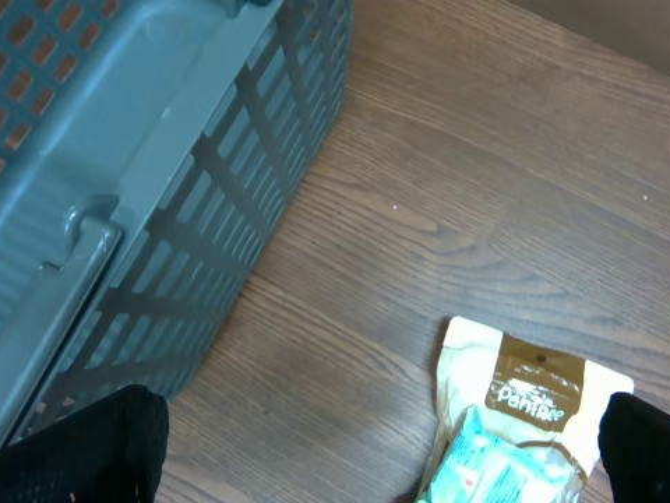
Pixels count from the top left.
Prompt: To close the horizontal gap between the beige snack pouch seen at <536, 391> and the gripper by moving only the beige snack pouch seen at <536, 391>, should it be shifted right or left?
a. right
b. left
Response: b

Prompt: Would it be wrong to say the part of the grey plastic basket seen at <133, 116> is in the left half of the picture?
a. yes
b. no
Response: b

Prompt: Scanning sideways across the image, starting from which edge, left or right, would the grey plastic basket seen at <133, 116> turn up later?
a. left
b. right
Response: b

